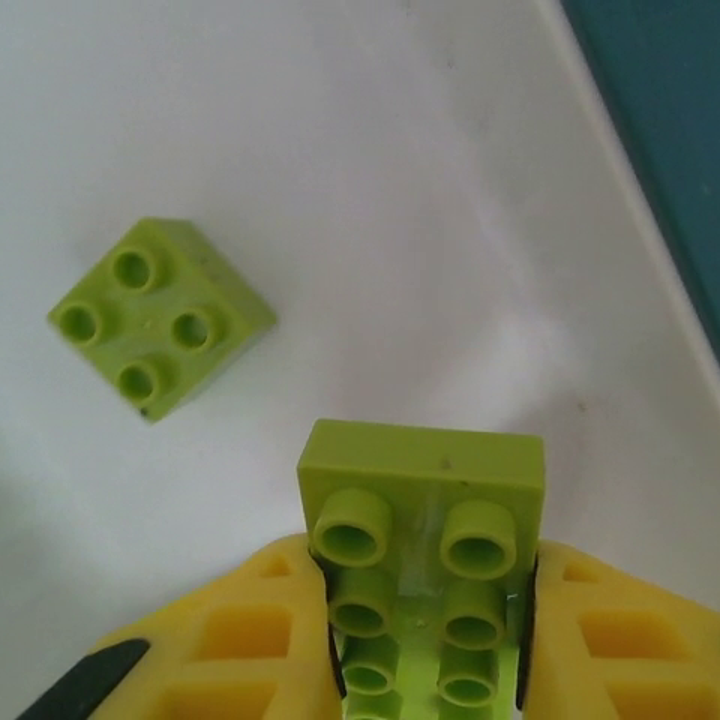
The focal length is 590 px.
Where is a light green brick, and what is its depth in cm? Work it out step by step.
Location: (164, 314)
Opposite edges: (103, 376), (221, 257)
Span in pixels = √((221 - 103)² + (376 - 257)²) = 168 px
Real span ≈ 3.5 cm
Distance from the camera = focal length · real span / span in pixels = 590 · 3.5 / 168 = 12.3 cm
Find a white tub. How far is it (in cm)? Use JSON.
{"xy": [407, 165], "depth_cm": 13.4}
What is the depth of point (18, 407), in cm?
14.4
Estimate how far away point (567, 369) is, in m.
0.139
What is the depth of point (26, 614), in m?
0.134
